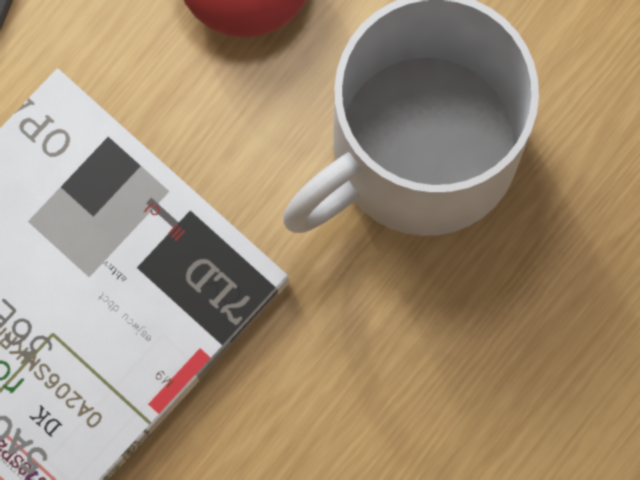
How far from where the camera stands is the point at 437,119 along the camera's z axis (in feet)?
3.907

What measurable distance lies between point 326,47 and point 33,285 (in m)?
0.172

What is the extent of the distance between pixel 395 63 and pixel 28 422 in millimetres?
231

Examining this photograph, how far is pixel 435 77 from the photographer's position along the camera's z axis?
1.194 m

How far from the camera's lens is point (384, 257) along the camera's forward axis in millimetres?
1185

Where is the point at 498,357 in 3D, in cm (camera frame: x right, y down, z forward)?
(8.0, 5.2, 117.7)

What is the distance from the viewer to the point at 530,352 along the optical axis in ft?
3.863

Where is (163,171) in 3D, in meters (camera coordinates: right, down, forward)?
(-0.069, -0.030, 1.171)

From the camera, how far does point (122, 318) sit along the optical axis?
3.806 feet

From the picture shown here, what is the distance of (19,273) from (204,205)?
0.285 feet

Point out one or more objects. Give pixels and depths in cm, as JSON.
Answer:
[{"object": "mug", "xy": [425, 119], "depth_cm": 119.1}]

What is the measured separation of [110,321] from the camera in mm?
1160

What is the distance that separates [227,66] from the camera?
47.21 inches

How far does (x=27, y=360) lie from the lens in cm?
115.7

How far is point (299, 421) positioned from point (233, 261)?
3.04 inches
